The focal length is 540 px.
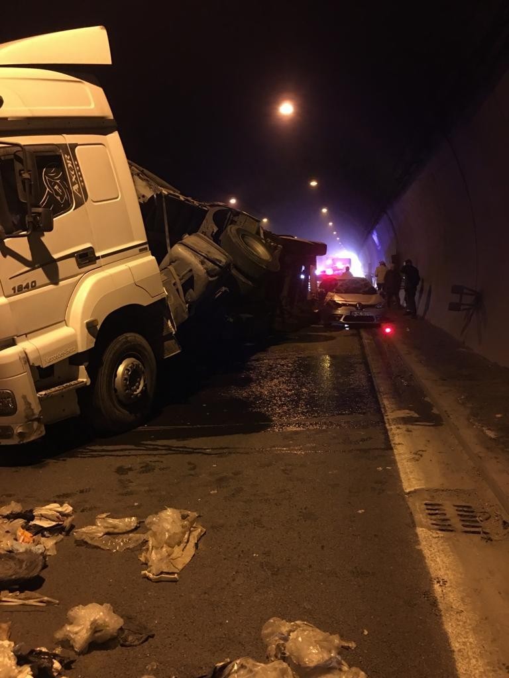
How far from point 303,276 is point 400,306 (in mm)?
7030

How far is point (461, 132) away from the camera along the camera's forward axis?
9.74 metres

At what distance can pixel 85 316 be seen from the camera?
5.39 meters

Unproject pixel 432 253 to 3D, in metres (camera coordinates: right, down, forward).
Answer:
(5.21, -2.49, 15.70)

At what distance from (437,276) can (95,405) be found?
1134 cm

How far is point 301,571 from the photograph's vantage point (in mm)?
3510

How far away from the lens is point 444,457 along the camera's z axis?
5.35m

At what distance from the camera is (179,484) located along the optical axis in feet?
15.9

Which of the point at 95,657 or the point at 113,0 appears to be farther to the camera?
the point at 113,0

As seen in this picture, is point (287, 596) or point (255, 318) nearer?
point (287, 596)

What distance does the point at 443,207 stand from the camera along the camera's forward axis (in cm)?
1338

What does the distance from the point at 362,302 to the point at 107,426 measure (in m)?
11.5

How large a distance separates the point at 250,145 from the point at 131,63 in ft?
21.5

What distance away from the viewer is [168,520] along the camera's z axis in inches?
155

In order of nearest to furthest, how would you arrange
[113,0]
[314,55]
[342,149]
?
[113,0] → [314,55] → [342,149]

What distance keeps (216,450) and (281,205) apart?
23942mm

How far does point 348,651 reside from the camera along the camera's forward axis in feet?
9.07

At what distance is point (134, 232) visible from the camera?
245 inches

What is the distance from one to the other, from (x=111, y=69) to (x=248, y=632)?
8728mm

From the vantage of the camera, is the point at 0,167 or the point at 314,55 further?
the point at 314,55

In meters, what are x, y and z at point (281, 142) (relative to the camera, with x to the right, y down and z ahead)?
(0.71, -5.25, 14.28)

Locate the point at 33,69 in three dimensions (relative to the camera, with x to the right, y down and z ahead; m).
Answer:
(-2.26, -2.75, 5.48)

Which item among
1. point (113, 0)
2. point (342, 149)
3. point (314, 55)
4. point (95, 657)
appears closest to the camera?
point (95, 657)
